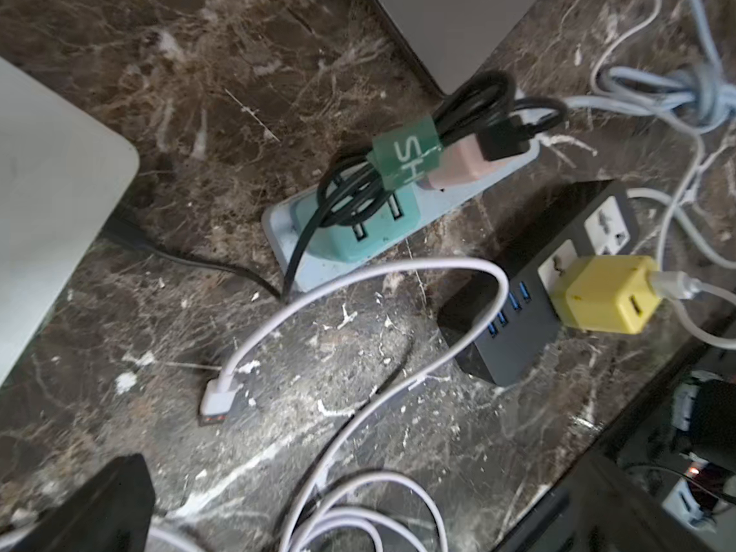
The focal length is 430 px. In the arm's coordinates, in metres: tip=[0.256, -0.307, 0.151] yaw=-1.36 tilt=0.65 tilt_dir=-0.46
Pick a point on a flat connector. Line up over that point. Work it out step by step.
Flat connector: pixel (218, 404)
Where the gripper would land: (243, 352)
Error right in the image: about -0.010 m
Error up in the image: about -0.024 m
Image right, in the arm's axes = (cos(yaw), sin(yaw)) = (cos(-1.36), sin(-1.36)) = (0.209, -0.978)
Image up, in the arm's axes = (-sin(yaw), cos(yaw)) = (0.978, 0.209)
Move = error right * image right + error up * image up = -0.010 * (0.209, -0.978) + (-0.024) * (0.978, 0.209) = (-0.026, 0.005) m
New position = tip + move = (0.256, -0.307) + (-0.026, 0.005) = (0.230, -0.302) m
Length of the move = sqrt((-0.026)^2 + 0.005^2) = 0.026 m
Lined up to begin with (within 0.02 m)? 0.026 >= 0.02, so no
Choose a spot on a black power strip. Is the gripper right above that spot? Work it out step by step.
Black power strip: pixel (501, 337)
Where the gripper would land: (243, 352)
Error right in the image: about 0.145 m
Error up in the image: about -0.002 m
Image right, in the arm's axes = (cos(yaw), sin(yaw)) = (cos(-1.36), sin(-1.36)) = (0.209, -0.978)
Image up, in the arm's axes = (-sin(yaw), cos(yaw)) = (0.978, 0.209)
Move = error right * image right + error up * image up = 0.145 * (0.209, -0.978) + (-0.002) * (0.978, 0.209) = (0.028, -0.142) m
New position = tip + move = (0.256, -0.307) + (0.028, -0.142) = (0.284, -0.449) m
Length of the move = sqrt(0.028^2 + (-0.142)^2) = 0.145 m
Lined up (within 0.02 m)? 0.145 >= 0.02, so no
